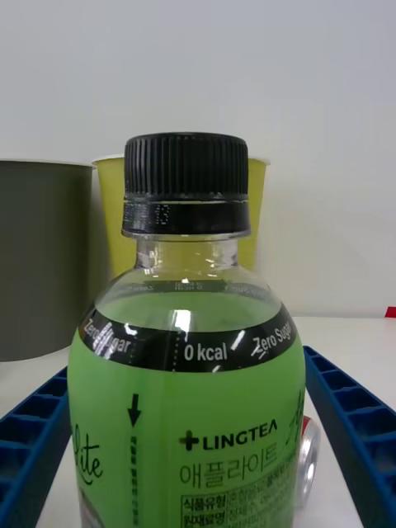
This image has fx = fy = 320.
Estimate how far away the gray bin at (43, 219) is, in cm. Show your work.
True size ≈ 22.6 cm
Edge pixels: (46, 162), (46, 353)
Size in the image = 353 - 162 = 191 px
Depth = focal length · true size / size in the image = 320 · 22.6 / 191 = 37.9 cm
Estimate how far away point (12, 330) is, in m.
0.37
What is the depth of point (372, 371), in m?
0.36
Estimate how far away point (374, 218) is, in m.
0.47
